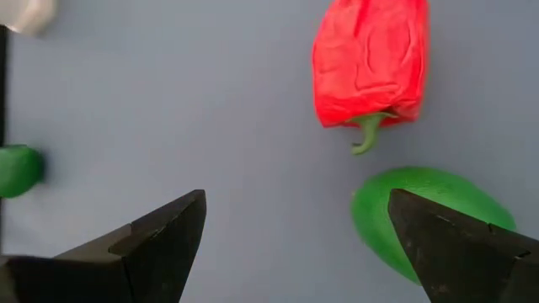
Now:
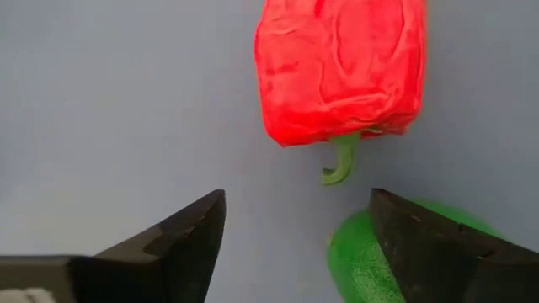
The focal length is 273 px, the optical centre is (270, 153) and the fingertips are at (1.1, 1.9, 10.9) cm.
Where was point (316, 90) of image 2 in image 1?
[352, 83]
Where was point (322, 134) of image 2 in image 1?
[354, 112]
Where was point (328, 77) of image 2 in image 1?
[360, 74]
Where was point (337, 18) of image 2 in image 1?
[368, 38]
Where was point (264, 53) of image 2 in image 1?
[318, 59]
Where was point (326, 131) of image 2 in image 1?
[357, 110]
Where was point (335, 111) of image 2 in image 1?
[364, 96]
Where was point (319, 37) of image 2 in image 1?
[355, 50]
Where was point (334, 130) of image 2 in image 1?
[362, 110]
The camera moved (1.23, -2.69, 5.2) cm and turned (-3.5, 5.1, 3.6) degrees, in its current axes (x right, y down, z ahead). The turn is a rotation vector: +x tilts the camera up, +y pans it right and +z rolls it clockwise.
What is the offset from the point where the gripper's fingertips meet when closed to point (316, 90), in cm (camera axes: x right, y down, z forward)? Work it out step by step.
In image 1: (352, 83)
Lens distortion: small
Corrected for the turn = (352, 83) rotated by (3.5, -5.1, -3.6) degrees = (322, 62)
Disparity in y = 62 - 90 = -28 px
Pixels from centre = 62 - 153 = -91 px
Depth = (focal length × move down - pixels from centre × move ahead) / disparity = (273 × (-2.69) - (-91) × 5.2) / (-28) = (-734.37 - (-473.2)) / (-28) = -261.17 / (-28) = 9.3 cm
Right of the camera = (x - centre x) × depth / focal length = (316 - 270) × 9.3 / 273 = 1.6 cm
Down from the camera = (y - centre y) × depth / focal length = (90 - 153) × 9.3 / 273 = -2.1 cm
From the fingertips = (right, down, depth) - fingertips = (1.6, -2.1, 9.3) - (1.1, 1.9, 10.9) = (0.5, -4.0, -1.6) cm
Would closing now pinch that exact spot? no
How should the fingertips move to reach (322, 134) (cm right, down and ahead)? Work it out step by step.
In image 1: (354, 112)
Lens distortion: small
Corrected for the turn = (354, 112) rotated by (3.5, -5.1, -3.6) degrees = (326, 91)
Disparity in y = 91 - 134 = -43 px
Pixels from centre = 91 - 153 = -62 px
Depth = (focal length × move down - pixels from centre × move ahead) / disparity = (273 × (-2.69) - (-62) × 5.2) / (-43) = (-734.37 - (-322.4)) / (-43) = -411.97 / (-43) = 9.6 cm
Right of the camera = (x - centre x) × depth / focal length = (322 - 270) × 9.6 / 273 = 1.8 cm
Down from the camera = (y - centre y) × depth / focal length = (134 - 153) × 9.6 / 273 = -0.7 cm
From the fingertips = (right, down, depth) - fingertips = (1.8, -0.7, 9.6) - (1.1, 1.9, 10.9) = (0.7, -2.6, -1.3) cm
Would closing now pinch that exact spot? no
